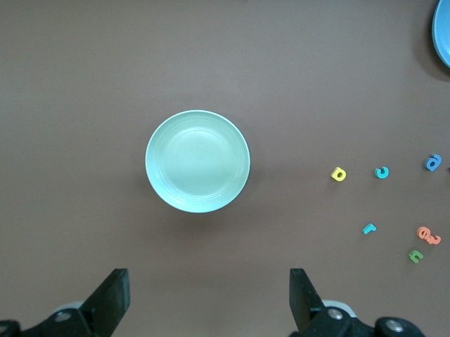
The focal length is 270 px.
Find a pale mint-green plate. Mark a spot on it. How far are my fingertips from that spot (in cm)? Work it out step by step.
Where the fingertips would meet: pixel (210, 274), depth ≈ 16.4 cm
Pale mint-green plate: pixel (197, 154), depth ≈ 53.3 cm
Ahead = object depth − fingertip depth = 53.3 − 16.4 = 36.9 cm
Right of the fingertips ≈ -4.7 cm
Down from the fingertips ≈ -9.5 cm
Total distance = √(ahead² + right² + down²) = √(36.9² + (-4.7)² + (-9.5)²) = 38.4 cm
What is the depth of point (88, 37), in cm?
49.3
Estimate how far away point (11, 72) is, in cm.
49.8
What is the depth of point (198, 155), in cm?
53.3
